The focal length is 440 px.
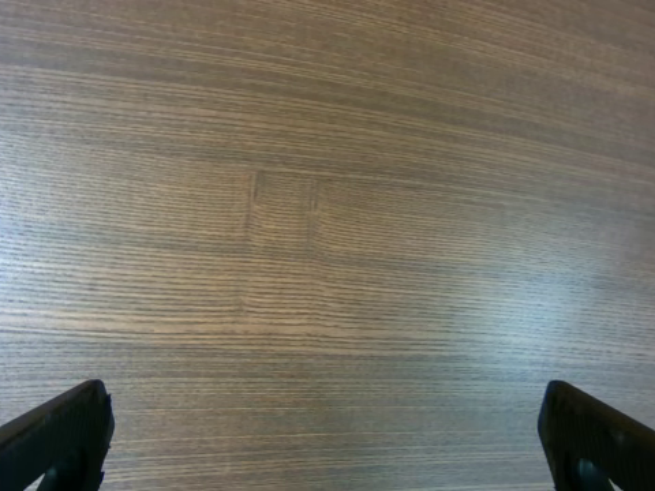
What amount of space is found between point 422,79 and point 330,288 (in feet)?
0.50

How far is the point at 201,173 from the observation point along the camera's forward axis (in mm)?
247

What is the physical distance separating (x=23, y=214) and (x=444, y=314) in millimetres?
241

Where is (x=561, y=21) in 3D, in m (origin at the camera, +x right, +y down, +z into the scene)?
(0.177, -0.170, 0.332)

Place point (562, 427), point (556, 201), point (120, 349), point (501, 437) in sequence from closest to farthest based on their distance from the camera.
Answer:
point (562, 427) → point (120, 349) → point (501, 437) → point (556, 201)

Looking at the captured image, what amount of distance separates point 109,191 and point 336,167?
0.417 ft

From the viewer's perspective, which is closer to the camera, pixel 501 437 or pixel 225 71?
pixel 225 71

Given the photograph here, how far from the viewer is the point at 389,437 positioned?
26.2 centimetres

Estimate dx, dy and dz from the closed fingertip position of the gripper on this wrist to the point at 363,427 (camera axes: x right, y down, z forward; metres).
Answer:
(0.022, 0.073, 0.163)

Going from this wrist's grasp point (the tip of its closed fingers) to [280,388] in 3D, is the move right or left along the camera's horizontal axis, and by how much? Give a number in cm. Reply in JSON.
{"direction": "left", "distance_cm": 2.6}

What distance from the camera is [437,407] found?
272 mm

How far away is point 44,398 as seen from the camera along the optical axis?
21.6 cm

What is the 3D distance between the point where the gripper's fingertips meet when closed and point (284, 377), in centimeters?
16.0

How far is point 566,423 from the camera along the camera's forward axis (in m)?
0.09

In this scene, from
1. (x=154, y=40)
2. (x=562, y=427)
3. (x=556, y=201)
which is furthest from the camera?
(x=556, y=201)

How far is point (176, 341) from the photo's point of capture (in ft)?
0.77

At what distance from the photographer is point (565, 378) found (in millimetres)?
301

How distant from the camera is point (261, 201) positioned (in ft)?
0.84

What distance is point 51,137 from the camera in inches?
8.99

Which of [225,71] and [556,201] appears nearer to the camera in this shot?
[225,71]

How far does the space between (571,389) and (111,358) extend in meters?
0.21

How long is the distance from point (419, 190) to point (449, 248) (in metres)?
0.04

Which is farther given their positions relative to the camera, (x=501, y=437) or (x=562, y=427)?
(x=501, y=437)

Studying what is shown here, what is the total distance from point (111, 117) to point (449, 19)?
0.23 meters

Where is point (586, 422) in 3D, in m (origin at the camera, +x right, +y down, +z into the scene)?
(0.047, 0.032, 0.079)

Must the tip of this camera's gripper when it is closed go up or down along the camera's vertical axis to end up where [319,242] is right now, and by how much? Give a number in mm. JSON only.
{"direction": "up", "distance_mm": 36}

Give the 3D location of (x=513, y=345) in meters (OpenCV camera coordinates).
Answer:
(0.123, 0.066, 0.292)
